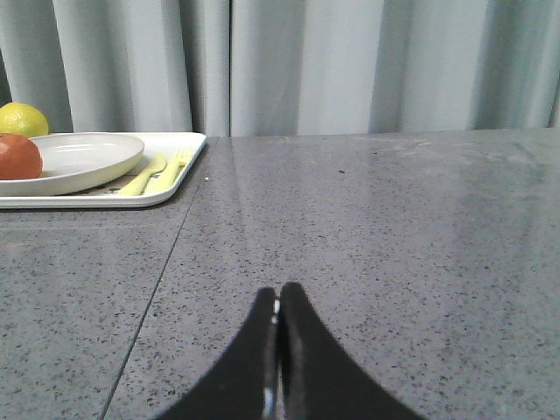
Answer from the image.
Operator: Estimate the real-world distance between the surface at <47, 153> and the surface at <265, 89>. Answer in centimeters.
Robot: 32.7 cm.
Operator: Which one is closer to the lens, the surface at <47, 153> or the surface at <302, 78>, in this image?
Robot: The surface at <47, 153>.
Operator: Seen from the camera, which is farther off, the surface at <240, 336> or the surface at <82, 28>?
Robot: The surface at <82, 28>.
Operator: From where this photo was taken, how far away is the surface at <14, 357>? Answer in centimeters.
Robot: 24.1 cm.
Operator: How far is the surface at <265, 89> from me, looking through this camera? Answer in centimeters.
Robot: 68.5 cm.
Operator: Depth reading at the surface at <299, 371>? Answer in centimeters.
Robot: 7.4 cm.
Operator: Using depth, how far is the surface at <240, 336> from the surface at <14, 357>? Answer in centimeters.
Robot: 21.6 cm.
